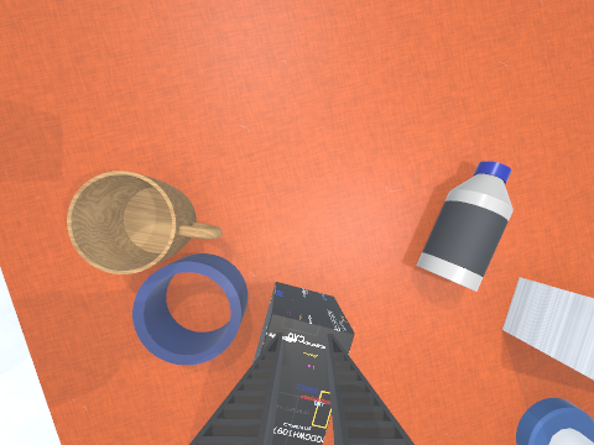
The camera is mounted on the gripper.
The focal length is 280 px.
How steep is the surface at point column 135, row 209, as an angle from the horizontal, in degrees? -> 0 deg
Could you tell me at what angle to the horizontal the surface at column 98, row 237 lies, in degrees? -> 87 deg
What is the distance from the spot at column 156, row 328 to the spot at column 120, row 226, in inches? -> 4.2 inches
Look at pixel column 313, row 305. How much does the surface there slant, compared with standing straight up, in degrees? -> 0 deg
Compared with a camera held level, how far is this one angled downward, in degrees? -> 86 deg
